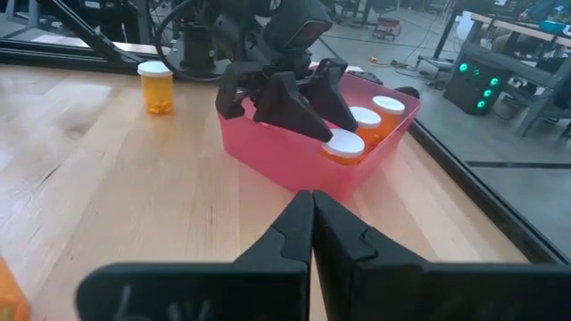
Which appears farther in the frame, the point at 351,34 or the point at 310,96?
the point at 351,34

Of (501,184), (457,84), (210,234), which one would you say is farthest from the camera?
(457,84)

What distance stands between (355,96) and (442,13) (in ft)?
15.344

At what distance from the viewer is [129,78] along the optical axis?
0.525 m

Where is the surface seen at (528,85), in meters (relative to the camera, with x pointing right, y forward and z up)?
(2.640, 3.088, 0.814)

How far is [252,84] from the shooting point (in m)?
0.282

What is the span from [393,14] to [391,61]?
1.210 meters

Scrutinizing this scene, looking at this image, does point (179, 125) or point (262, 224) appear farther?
point (179, 125)

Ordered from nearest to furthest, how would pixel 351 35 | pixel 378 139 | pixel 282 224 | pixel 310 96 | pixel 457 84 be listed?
pixel 282 224
pixel 310 96
pixel 378 139
pixel 457 84
pixel 351 35

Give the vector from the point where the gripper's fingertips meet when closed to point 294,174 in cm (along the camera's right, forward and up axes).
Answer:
(0.0, 20.3, 0.3)

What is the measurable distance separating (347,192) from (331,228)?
9.00 inches

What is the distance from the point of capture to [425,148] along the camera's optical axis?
0.465 metres

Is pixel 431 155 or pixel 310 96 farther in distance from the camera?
pixel 431 155

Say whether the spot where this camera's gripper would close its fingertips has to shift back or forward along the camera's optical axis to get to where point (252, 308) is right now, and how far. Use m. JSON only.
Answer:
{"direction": "back", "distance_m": 0.075}

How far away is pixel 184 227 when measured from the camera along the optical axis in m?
0.267

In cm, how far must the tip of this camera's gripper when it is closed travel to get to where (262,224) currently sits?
18.4

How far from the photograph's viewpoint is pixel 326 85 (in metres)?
0.338

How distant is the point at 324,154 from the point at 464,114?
3.396 meters

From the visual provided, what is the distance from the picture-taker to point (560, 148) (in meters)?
2.697

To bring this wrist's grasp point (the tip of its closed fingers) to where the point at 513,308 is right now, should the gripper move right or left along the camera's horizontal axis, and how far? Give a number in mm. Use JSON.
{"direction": "right", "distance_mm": 17}

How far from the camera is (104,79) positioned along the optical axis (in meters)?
0.505

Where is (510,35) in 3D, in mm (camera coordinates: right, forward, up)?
(2368, 2989, 1310)

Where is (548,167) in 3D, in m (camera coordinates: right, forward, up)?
(2.174, 2.354, -0.057)

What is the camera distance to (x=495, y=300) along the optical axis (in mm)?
34

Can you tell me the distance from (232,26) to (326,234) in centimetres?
31.5

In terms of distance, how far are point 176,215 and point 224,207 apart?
0.154 feet

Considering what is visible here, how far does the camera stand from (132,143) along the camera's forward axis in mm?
361
